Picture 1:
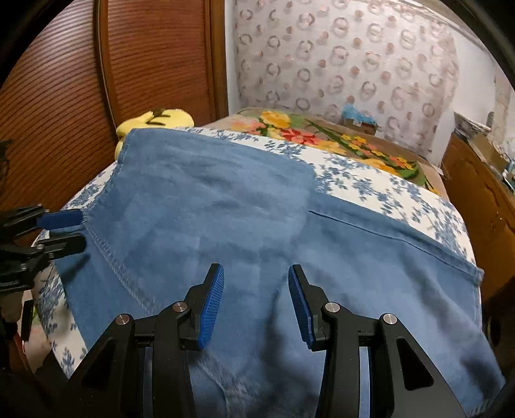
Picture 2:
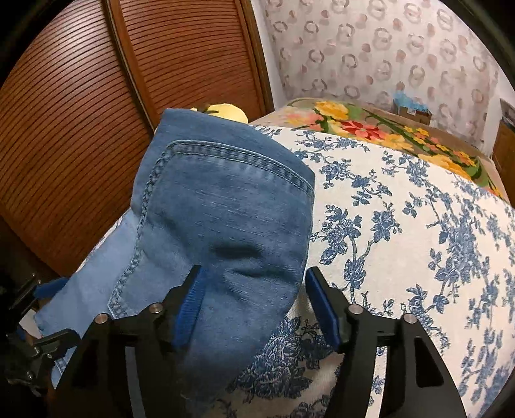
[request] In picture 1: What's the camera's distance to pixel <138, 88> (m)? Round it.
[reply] 0.64 metres
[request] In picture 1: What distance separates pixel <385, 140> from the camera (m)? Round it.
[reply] 1.10 metres
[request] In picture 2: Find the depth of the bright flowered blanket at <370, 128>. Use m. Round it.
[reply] 0.79 metres
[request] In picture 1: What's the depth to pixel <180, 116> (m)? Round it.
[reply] 0.72 metres
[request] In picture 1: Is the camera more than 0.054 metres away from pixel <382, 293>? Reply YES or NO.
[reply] YES
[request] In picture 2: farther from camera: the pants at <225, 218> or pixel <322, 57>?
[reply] pixel <322, 57>
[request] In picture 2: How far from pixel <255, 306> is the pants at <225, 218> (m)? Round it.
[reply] 0.05 metres
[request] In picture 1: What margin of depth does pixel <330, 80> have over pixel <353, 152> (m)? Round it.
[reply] 0.49 metres
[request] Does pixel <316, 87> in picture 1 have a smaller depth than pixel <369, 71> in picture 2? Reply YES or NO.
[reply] NO
